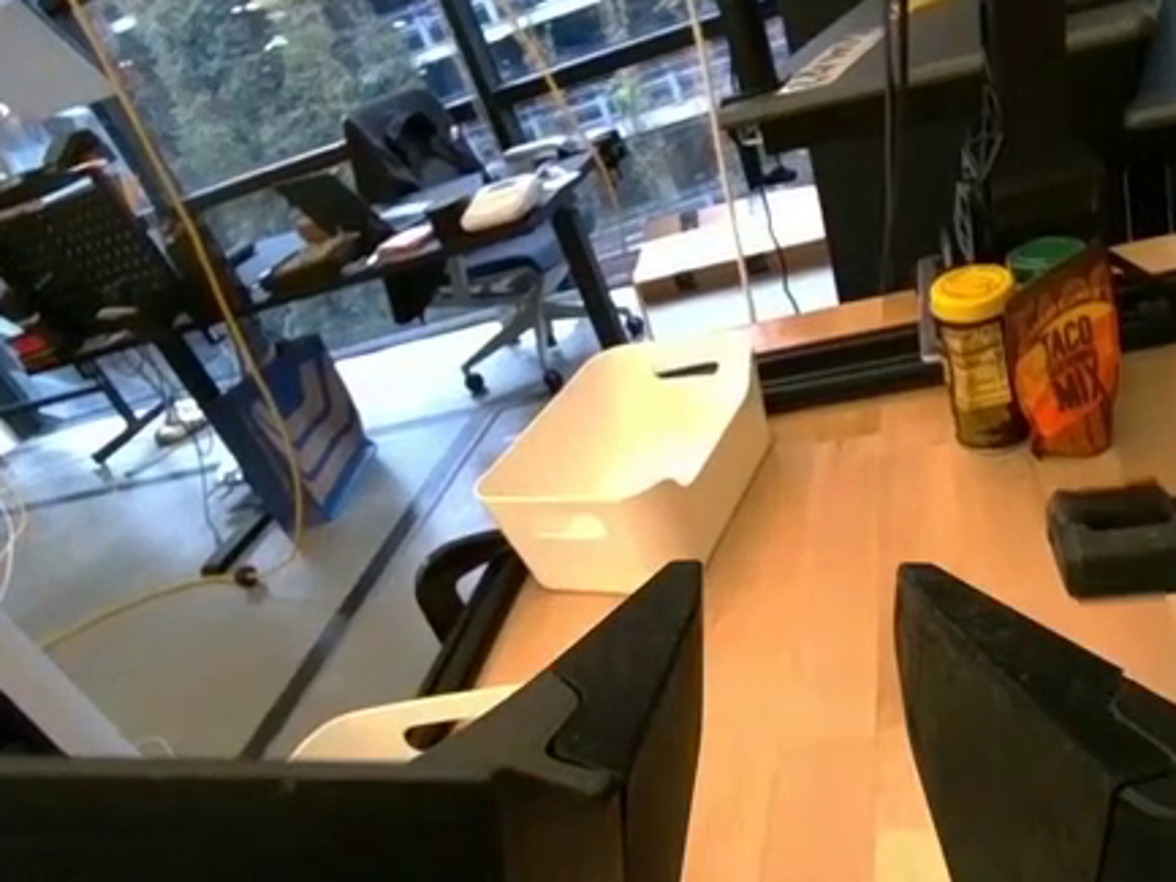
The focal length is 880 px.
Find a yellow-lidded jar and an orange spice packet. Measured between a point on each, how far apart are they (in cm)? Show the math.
Yellow-lidded jar: pixel (968, 294), depth ≈ 51.0 cm
Orange spice packet: pixel (1063, 324), depth ≈ 49.2 cm
Offset across the image ≈ 5.2 cm
Depth offset = 51.0 - 49.2 = 1.8 cm
Straight-line distance = sqrt(offset across the image^2 + depth offset^2) = sqrt(5.2^2 + 1.8^2) = 5.5 cm
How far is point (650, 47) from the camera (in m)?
3.187
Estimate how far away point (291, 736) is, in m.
1.915
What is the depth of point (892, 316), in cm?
73.3
